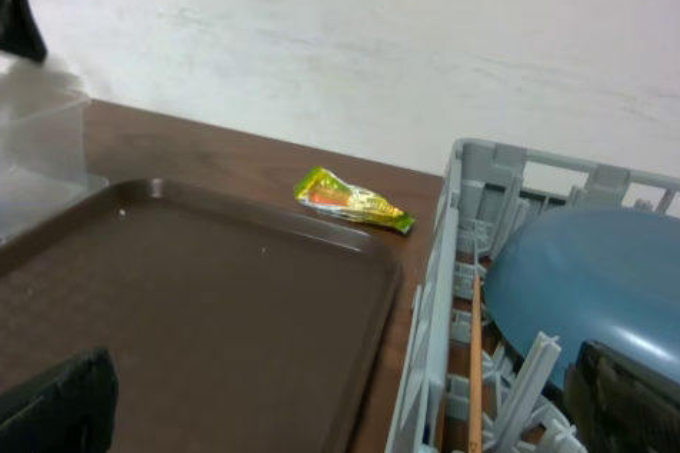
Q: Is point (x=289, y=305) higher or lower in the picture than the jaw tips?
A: Higher
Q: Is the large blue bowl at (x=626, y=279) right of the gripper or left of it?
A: Right
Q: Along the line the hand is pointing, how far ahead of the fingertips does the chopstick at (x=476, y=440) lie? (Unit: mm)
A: ~103 millimeters
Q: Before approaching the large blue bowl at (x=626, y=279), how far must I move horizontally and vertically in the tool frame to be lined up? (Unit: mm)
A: 164 millimeters to the right, 70 millimeters down
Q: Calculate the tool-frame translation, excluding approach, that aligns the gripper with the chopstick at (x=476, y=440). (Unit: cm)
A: 7.6 centimeters to the right, 14.1 centimeters down
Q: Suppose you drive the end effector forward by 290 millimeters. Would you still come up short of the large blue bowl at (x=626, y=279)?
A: No
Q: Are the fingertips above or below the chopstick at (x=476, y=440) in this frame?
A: Above
